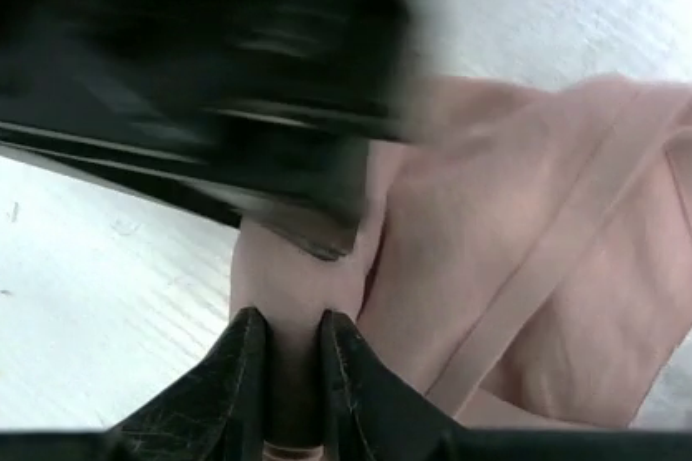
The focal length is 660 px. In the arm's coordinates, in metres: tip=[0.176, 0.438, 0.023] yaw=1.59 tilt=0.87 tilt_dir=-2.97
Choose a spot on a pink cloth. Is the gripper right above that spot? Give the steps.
Pink cloth: at (545, 244)
Where the gripper would land: (284, 315)
Gap right in the image ~ 0.058 m
Gap up in the image ~ 0.017 m
Image right, in the arm's axes = (cos(yaw), sin(yaw)) = (cos(1.59), sin(1.59)) = (-0.019, 1.000)
Image up, in the arm's axes = (-sin(yaw), cos(yaw)) = (-1.000, -0.019)
Move = gap right * image right + gap up * image up = 0.058 * (-0.019, 1.000) + 0.017 * (-1.000, -0.019) = (-0.018, 0.058) m
Goal = tip + move = (0.176, 0.438) + (-0.018, 0.058) = (0.158, 0.496) m
Distance to move = sqrt((-0.018)**2 + 0.058**2) = 0.061 m
Lined up (within 0.02 m)? 0.061 >= 0.02, so no
